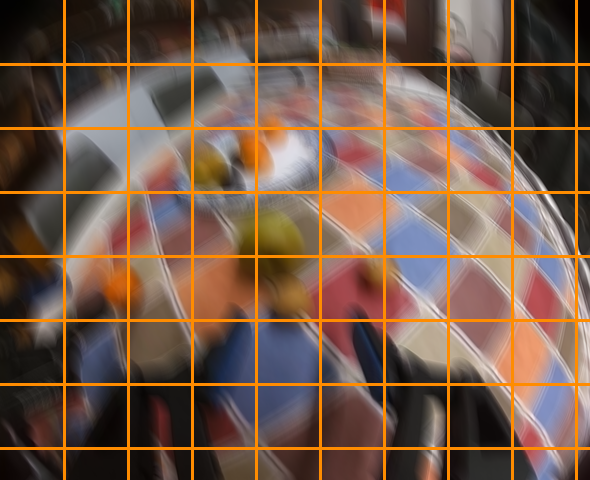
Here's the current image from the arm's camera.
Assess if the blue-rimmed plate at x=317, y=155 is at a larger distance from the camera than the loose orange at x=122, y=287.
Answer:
yes
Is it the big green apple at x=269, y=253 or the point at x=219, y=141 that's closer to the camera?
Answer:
big green apple at x=269, y=253
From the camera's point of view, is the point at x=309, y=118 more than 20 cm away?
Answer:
yes
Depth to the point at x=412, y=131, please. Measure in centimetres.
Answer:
32.4
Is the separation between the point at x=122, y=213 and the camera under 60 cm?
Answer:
yes
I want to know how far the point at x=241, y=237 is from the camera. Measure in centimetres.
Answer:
15.2
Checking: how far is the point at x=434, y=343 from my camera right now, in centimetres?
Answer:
13.1
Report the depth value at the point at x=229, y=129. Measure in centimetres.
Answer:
37.6
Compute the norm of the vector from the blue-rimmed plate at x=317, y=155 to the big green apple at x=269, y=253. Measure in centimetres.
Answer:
17.0
